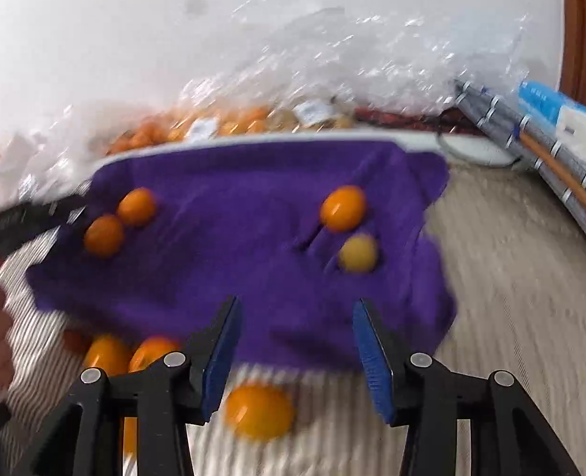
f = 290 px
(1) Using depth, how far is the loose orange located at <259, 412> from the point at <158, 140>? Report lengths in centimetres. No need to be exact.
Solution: 42 centimetres.
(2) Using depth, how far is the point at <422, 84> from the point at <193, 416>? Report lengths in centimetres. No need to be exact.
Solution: 37 centimetres.
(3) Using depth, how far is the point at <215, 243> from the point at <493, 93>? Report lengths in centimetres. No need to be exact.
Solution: 33 centimetres.
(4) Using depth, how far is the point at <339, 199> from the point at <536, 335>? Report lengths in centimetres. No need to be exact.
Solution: 18 centimetres.
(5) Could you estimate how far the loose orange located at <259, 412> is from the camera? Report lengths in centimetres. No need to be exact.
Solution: 12 centimetres.
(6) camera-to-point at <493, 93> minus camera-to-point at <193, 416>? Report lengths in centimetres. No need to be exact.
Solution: 17 centimetres.
